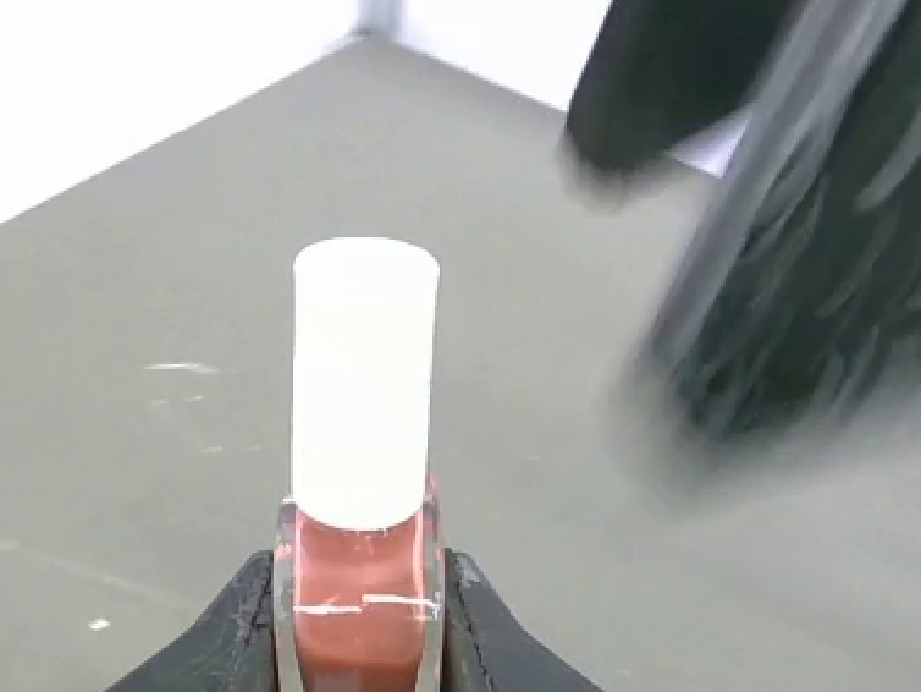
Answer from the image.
A scan reads the image's pixels row by row starting from the top. Which does it reach first, the white cap @ column 362, row 287 or the nail polish bottle @ column 357, row 551? Answer: The white cap.
If the photo were a map with north at the top, would the nail polish bottle @ column 357, row 551 be north of the white cap @ column 362, row 287? Answer: No.
